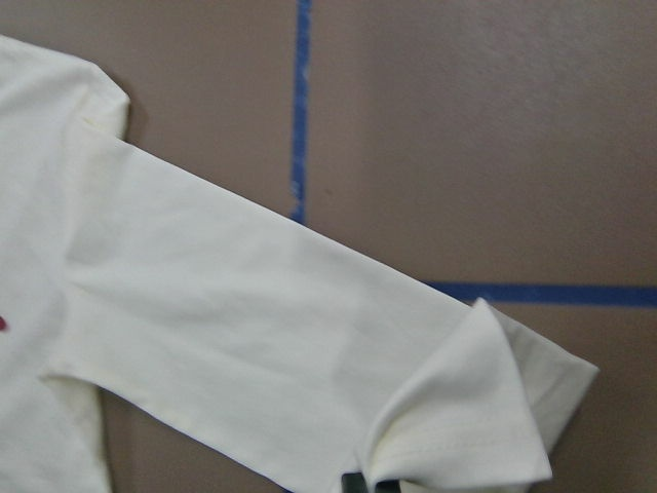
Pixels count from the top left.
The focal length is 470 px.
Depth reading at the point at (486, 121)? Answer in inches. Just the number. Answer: 10.3
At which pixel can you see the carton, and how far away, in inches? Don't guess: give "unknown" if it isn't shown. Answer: unknown
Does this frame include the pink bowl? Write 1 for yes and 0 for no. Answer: 0
